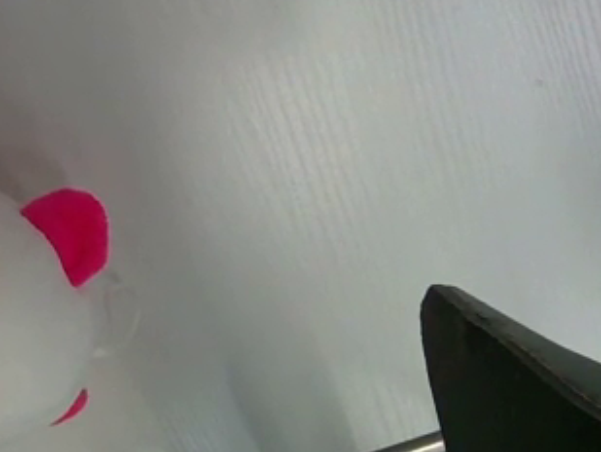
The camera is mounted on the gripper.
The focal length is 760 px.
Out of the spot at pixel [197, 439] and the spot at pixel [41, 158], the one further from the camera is the spot at pixel [197, 439].
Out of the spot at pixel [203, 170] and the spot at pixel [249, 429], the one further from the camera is the spot at pixel [249, 429].
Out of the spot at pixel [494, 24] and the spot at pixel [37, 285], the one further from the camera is the spot at pixel [494, 24].
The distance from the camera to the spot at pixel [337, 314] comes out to 381 millimeters.
